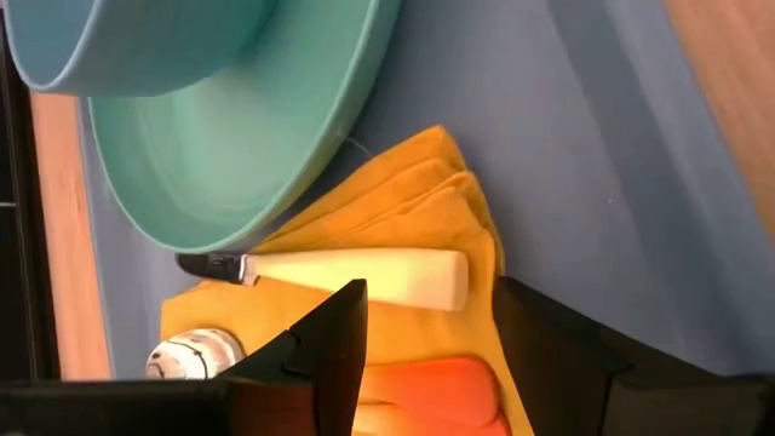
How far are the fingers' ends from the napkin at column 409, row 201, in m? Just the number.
0.035
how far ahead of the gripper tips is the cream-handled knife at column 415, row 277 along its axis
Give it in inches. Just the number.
0.5
